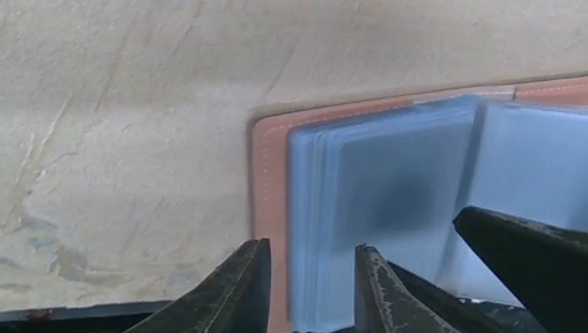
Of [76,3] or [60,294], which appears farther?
[60,294]

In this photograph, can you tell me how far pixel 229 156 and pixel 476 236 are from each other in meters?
0.092

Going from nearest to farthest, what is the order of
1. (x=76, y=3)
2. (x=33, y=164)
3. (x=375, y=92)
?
(x=76, y=3)
(x=33, y=164)
(x=375, y=92)

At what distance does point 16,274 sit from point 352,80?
0.422 feet

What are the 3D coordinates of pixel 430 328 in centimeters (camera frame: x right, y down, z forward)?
(2.1, 2.5, 8.8)

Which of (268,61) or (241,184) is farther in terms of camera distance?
(241,184)

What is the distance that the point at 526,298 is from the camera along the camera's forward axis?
0.197m

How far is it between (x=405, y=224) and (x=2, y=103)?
14.2 centimetres

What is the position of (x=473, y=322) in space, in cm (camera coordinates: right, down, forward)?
(4.8, 4.1, 15.1)

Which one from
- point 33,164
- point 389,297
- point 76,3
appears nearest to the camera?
point 389,297

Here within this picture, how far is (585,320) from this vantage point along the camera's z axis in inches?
7.03

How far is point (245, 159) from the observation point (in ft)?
0.661

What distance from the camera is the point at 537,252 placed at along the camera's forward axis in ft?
0.604

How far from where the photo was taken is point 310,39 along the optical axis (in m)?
0.183

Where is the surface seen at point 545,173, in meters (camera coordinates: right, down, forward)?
(0.099, 0.003, 0.222)

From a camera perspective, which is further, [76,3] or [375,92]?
[375,92]

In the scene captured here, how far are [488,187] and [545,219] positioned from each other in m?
0.029

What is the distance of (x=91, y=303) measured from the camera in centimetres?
21.6

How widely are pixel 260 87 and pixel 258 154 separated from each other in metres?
0.025

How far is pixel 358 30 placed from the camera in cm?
18.7

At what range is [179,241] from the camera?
21.2cm

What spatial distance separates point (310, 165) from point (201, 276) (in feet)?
0.211

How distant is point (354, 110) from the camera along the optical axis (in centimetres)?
20.1
